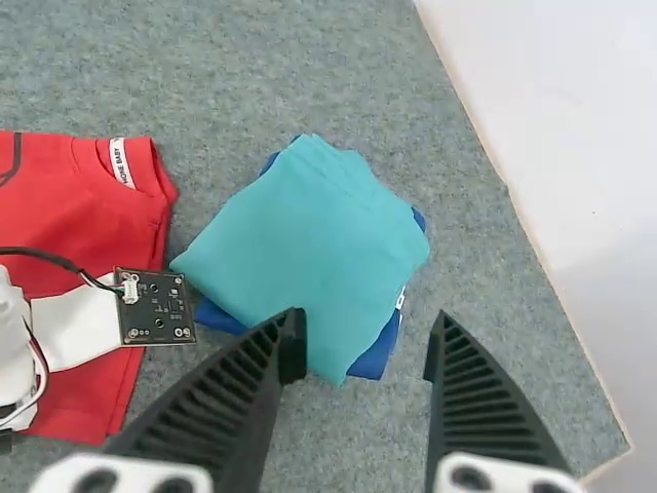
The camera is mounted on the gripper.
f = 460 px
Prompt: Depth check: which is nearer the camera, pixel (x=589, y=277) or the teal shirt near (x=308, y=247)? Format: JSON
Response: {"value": "teal shirt near (x=308, y=247)"}

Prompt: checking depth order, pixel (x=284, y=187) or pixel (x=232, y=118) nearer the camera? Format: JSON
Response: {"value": "pixel (x=284, y=187)"}

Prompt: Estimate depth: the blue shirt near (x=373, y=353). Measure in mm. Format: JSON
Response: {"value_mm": 333}

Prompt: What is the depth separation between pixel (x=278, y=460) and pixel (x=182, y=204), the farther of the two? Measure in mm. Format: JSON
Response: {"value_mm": 50}

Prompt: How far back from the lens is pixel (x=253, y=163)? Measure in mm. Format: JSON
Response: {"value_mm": 415}

